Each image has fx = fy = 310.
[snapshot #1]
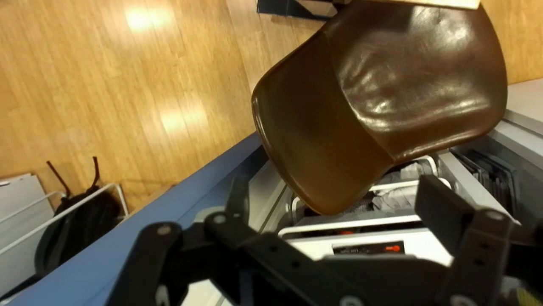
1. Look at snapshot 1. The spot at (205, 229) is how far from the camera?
0.113 m
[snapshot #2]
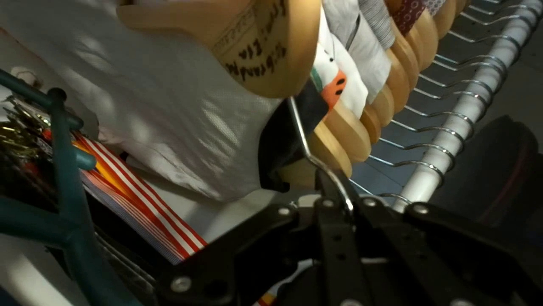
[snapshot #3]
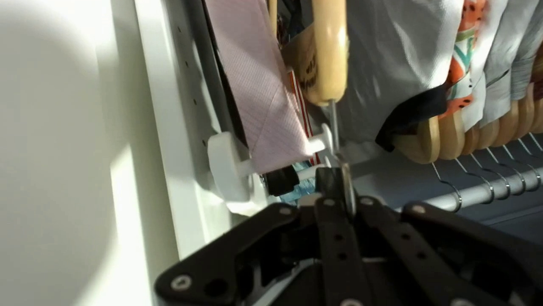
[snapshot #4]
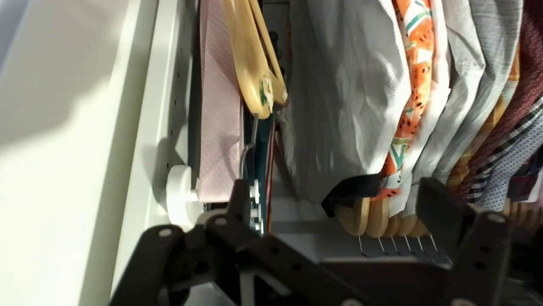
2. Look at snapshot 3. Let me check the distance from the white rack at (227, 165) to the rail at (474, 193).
0.374 m
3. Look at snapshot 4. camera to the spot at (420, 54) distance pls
0.400 m
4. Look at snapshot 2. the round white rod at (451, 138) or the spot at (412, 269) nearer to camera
the spot at (412, 269)
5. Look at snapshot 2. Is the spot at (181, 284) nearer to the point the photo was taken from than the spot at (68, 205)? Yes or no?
yes
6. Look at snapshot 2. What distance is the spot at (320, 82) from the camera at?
0.242 m
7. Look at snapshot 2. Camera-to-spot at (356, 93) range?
0.259 m
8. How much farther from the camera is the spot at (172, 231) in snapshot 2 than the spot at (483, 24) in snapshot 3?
0.064 m
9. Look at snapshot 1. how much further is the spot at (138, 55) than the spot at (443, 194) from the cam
1.364 m
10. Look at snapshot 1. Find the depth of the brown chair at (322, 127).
0.779 m
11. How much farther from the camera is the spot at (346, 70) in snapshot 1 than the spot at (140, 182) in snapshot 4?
0.594 m
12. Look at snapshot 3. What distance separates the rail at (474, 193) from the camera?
0.410 m
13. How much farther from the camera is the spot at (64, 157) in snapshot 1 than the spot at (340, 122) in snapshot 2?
1.563 m
